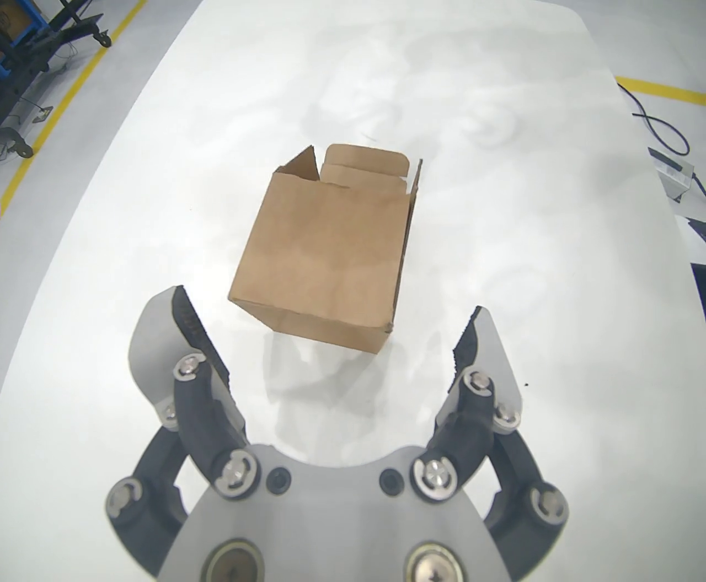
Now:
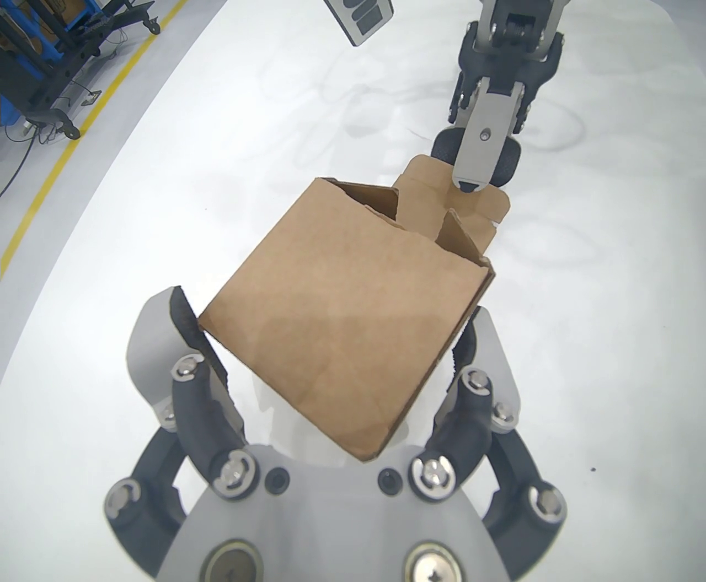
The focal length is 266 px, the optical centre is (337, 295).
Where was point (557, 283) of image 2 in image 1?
[490, 249]
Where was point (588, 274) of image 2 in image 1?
[514, 240]
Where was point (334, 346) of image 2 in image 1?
[321, 290]
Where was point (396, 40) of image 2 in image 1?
[348, 56]
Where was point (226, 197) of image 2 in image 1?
[210, 199]
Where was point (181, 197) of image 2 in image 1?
[167, 201]
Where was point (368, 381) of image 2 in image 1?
[347, 311]
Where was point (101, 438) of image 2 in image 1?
[115, 419]
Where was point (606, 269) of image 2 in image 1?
[527, 235]
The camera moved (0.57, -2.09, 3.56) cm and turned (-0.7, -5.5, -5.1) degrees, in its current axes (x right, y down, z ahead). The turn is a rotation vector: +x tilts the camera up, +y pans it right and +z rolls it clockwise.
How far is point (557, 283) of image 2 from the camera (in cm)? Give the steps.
Match in image 1: (490, 249)
Lens distortion: too large to triangulate
Depth ≈ 16.8 cm
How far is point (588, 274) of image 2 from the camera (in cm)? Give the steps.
Match in image 1: (514, 240)
Lens distortion: too large to triangulate
Depth ≈ 16.8 cm
